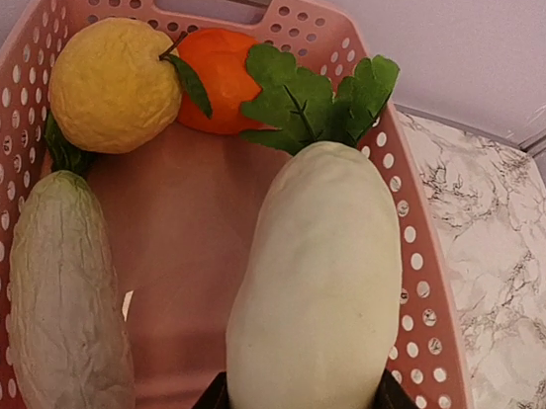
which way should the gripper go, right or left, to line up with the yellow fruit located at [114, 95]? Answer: left
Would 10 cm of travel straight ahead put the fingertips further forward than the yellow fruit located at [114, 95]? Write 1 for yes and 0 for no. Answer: 1
